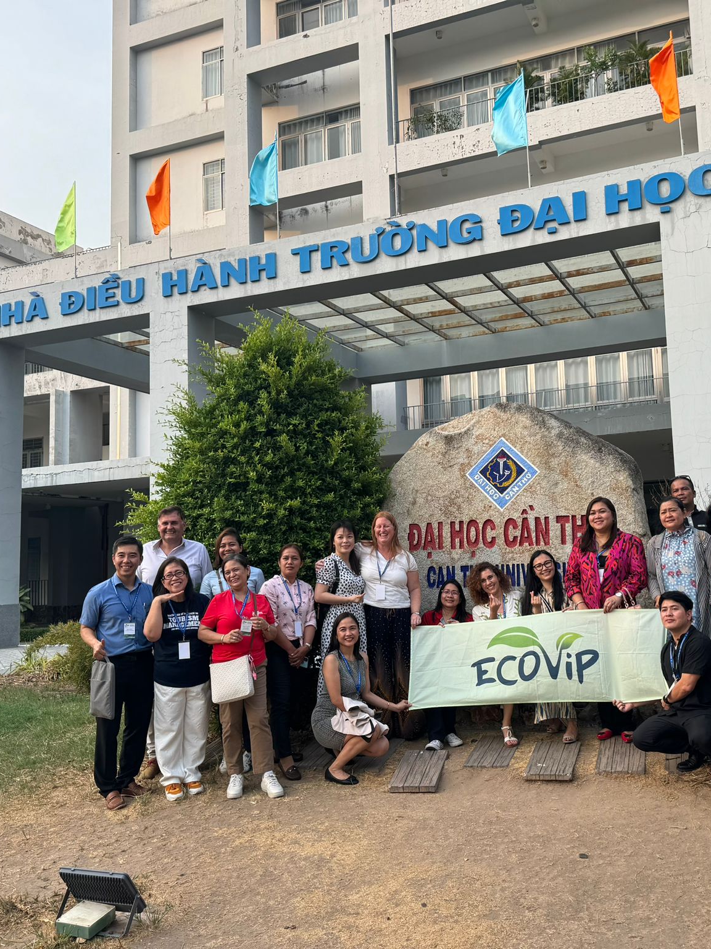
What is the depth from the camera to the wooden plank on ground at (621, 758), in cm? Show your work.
Opposite edges: (597, 757), (646, 757)
Physical span across the view ≈ 32.4 cm
Apparent span = 646 - 597 = 49 px
Focal length ≈ 840 px
Depth = focal length · physical span / apparent span = 840 · 32.4 / 49 = 555.4 cm
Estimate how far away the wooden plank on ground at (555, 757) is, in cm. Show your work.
Opposite edges: (529, 759), (576, 759)
Physical span across the view ≈ 31.9 cm
Apparent span = 576 - 529 = 47 px
Depth = focal length · physical span / apparent span = 840 · 31.9 / 47 = 570.1 cm
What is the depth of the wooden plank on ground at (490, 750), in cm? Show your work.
Opposite edges: (470, 753), (514, 754)
Physical span across the view ≈ 31.5 cm
Apparent span = √((514 - 470)² + (754 - 753)²) = 44 px
Depth = focal length · physical span / apparent span = 840 · 31.5 / 44 = 601.4 cm
